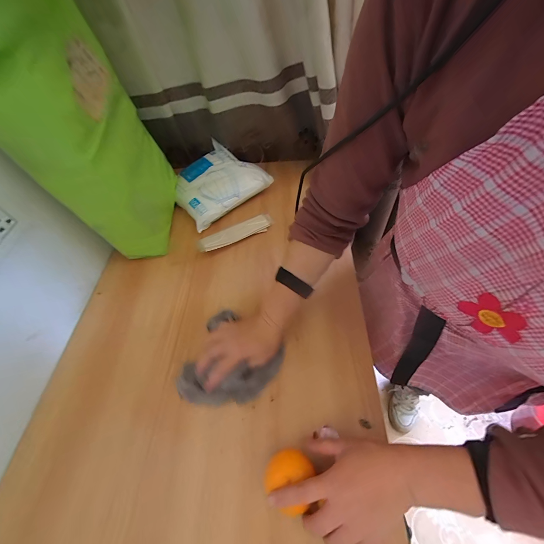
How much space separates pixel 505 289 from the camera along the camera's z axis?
19.5cm

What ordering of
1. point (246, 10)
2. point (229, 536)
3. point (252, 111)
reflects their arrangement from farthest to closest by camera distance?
1. point (252, 111)
2. point (246, 10)
3. point (229, 536)

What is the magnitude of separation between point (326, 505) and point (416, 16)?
18.01 inches

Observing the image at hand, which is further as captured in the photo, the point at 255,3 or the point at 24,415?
the point at 255,3

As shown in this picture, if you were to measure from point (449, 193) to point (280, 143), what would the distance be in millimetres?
660

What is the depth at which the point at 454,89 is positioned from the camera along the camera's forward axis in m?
0.161

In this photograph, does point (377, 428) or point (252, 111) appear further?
point (252, 111)

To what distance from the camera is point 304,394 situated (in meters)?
0.431

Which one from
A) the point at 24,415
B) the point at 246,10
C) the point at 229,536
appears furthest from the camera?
the point at 246,10

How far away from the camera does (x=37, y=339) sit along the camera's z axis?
451 millimetres

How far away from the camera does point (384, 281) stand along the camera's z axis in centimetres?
48.0

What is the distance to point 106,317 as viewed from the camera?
0.518 metres

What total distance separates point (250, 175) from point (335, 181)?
0.414 m

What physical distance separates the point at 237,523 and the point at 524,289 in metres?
0.448

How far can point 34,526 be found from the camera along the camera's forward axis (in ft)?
1.151

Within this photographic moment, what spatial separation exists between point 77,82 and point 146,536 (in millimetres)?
700

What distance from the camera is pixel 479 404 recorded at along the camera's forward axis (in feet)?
1.526

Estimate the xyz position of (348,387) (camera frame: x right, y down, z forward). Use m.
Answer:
(0.133, 0.201, 0.437)

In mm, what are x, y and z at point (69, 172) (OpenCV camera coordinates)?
(-327, -160, 405)

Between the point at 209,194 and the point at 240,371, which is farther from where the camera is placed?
the point at 209,194

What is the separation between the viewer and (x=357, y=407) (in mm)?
413

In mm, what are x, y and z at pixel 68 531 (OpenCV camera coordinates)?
(-284, 362, 350)

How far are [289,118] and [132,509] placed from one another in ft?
2.856
